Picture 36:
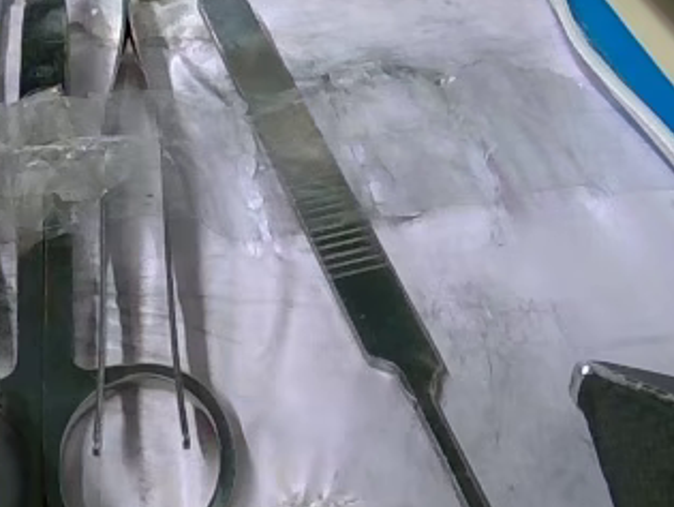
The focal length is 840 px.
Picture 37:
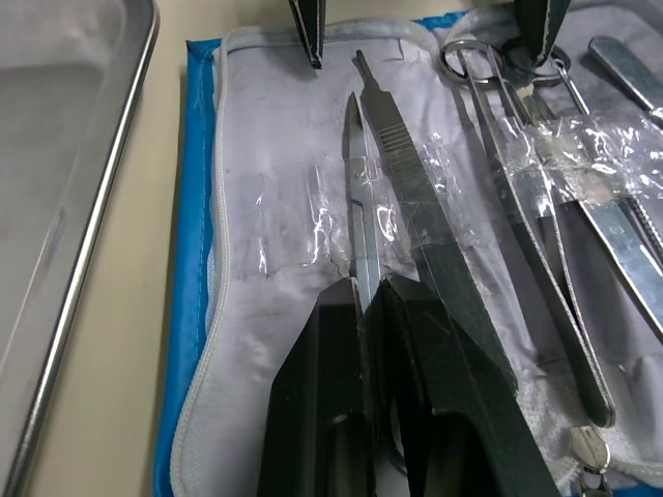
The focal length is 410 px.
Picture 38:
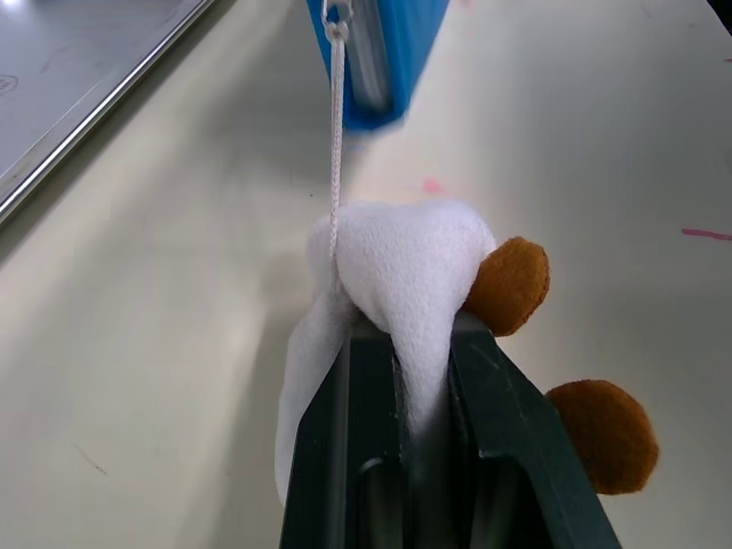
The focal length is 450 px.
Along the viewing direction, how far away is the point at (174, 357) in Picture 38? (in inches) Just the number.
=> 5.1
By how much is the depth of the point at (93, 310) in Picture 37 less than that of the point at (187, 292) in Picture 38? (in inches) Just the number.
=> 0.8
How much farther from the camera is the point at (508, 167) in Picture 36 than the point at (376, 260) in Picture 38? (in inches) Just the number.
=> 2.7
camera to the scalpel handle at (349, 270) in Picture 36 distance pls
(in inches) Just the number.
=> 4.9
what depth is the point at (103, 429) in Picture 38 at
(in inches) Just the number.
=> 4.6
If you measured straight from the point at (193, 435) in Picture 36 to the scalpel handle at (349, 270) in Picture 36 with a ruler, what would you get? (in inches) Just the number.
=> 1.4
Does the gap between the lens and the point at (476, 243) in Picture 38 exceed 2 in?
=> Yep.
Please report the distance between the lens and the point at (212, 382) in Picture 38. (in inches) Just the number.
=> 4.9
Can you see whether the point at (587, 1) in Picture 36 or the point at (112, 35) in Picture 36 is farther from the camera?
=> point at (587, 1) in Picture 36
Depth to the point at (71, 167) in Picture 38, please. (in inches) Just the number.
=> 7.1
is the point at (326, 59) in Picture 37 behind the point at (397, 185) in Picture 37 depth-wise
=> Yep.
